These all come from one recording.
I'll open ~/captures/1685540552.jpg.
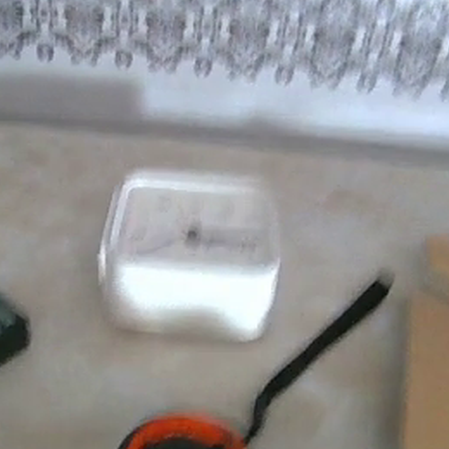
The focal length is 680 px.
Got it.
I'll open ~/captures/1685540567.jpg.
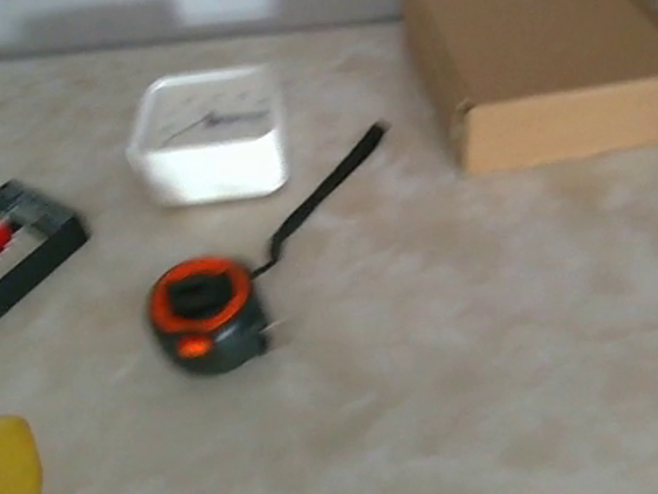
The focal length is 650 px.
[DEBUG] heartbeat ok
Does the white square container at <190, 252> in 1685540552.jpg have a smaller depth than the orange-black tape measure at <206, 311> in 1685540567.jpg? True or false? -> false
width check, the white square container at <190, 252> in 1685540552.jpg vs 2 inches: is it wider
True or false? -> true
